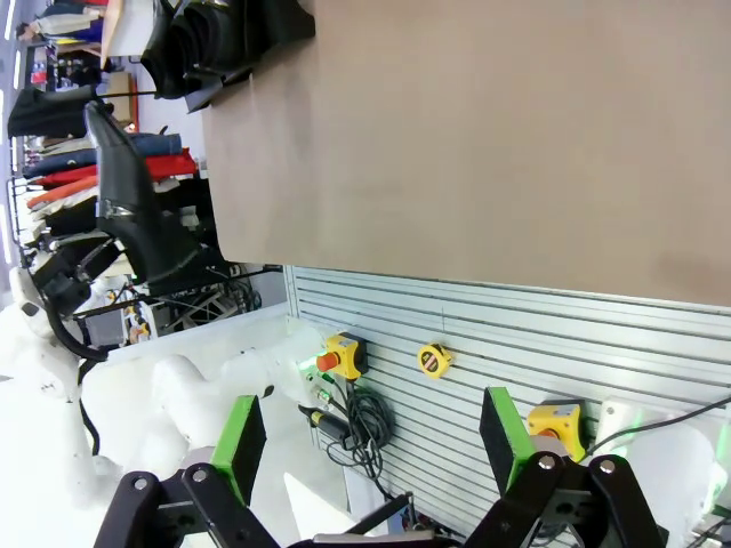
In this picture, how far from the camera is point [329, 158] in millimeters? Use a full sentence.
=> Point [329, 158] lies at roughly 620 millimeters from the camera.
Point [536, 74] — depth in millimeters? Use a full sentence.
=> From the lens, point [536, 74] is about 352 millimeters away.
Judging by depth only, is point [668, 61] nearer to the viewer than point [110, 191]? Reply YES or NO.
=> YES
